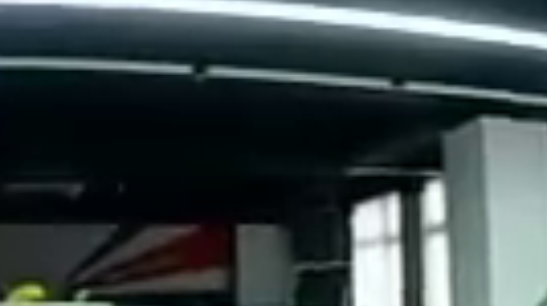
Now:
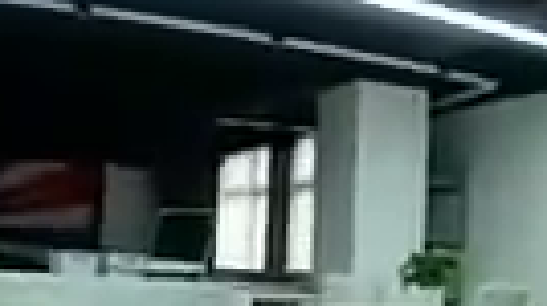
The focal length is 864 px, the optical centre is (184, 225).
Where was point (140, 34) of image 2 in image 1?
[258, 91]
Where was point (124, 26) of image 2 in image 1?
[242, 84]
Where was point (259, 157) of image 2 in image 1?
[389, 204]
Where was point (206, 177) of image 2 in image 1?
[338, 229]
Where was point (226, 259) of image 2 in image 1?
out of view
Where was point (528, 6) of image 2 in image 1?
out of view
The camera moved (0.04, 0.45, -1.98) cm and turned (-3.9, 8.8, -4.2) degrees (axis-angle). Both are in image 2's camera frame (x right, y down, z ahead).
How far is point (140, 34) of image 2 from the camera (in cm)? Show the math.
In image 1: (258, 91)
Lens distortion: small
Corrected for the turn = (258, 91) rotated by (3.9, -8.8, 4.2) degrees = (137, 31)
Disparity in x = 137 - 140 = -3 px, too small to triangulate
Estimated depth: about 560.6 cm
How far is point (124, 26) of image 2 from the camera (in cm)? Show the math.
In image 1: (242, 84)
Lens distortion: small
Corrected for the turn = (242, 84) rotated by (3.9, -8.8, 4.2) degrees = (122, 23)
Disparity in y = 23 - 26 = -3 px, too small to triangulate
Estimated depth: about 554.4 cm
